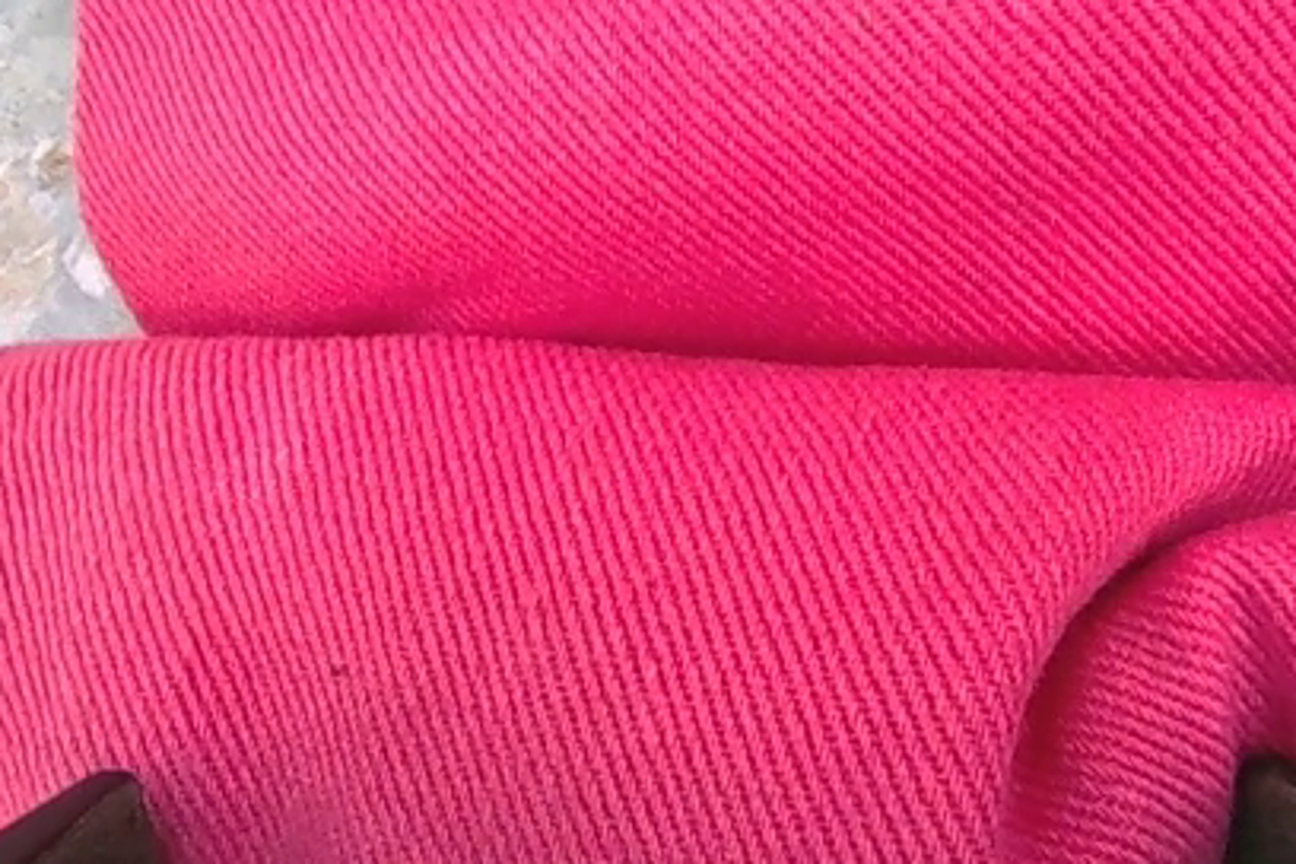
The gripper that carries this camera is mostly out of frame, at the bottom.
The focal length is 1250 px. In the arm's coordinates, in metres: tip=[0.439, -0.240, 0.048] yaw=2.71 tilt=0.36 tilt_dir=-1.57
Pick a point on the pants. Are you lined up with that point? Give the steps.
Pants: pixel (703, 589)
Going straight down, the gripper lands at: (686, 837)
Gap right in the image ≈ 0.001 m
Gap up in the image ≈ 0.018 m
Image right, in the arm's axes = (cos(yaw), sin(yaw)) = (cos(2.71), sin(2.71)) = (-0.908, 0.418)
Image up, in the arm's axes = (-sin(yaw), cos(yaw)) = (-0.418, -0.908)
Move = gap right · image right + gap up · image up = 0.001 · (-0.908, 0.418) + 0.018 · (-0.418, -0.908) = (-0.008, -0.016) m
Goal = tip + move = (0.439, -0.240) + (-0.008, -0.016) = (0.431, -0.256) m
Distance to move = √((-0.008)² + (-0.016)²) = 0.018 m
Lined up (within 0.02 m)? 0.018 < 0.02, so yes
